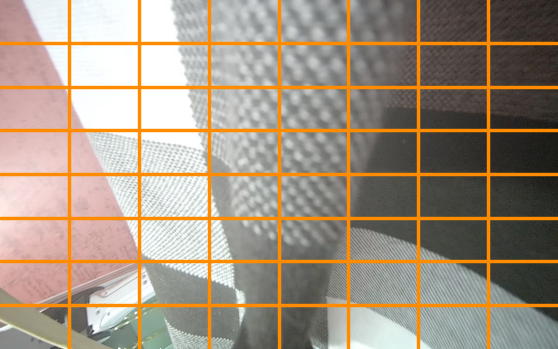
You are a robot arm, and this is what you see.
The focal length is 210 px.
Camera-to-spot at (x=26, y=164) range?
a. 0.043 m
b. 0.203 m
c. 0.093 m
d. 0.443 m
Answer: d. 0.443 m
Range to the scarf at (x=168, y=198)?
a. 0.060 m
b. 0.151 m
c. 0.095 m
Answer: c. 0.095 m
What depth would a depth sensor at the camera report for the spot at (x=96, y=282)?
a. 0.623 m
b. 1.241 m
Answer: a. 0.623 m
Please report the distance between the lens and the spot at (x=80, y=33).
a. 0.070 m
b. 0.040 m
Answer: a. 0.070 m
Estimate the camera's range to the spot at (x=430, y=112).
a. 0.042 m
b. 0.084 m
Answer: b. 0.084 m
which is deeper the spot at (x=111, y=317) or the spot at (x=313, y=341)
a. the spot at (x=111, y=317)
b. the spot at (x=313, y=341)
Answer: a. the spot at (x=111, y=317)
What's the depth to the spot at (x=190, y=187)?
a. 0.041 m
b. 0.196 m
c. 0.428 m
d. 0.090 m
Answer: d. 0.090 m
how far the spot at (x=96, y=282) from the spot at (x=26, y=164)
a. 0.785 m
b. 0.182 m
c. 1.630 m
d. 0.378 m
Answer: d. 0.378 m
